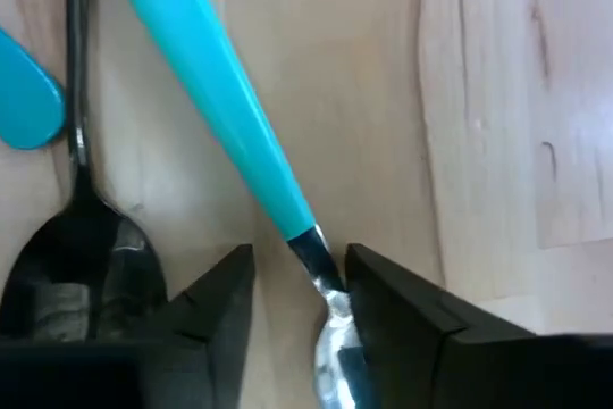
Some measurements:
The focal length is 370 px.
How much must you move, and which ways, to put your fingers on the blue handle at (16, 94)? Answer in a sentence.
The arm brings its fingertips to the blue handle at (16, 94) by translating the gripper 3 inches left, 2 inches up and 0 inches forward.
need to line the fingers up with the black spoon at (84, 285), which way, left or right? Answer in a sentence.
To line up with the black spoon at (84, 285), the gripper must shift left.
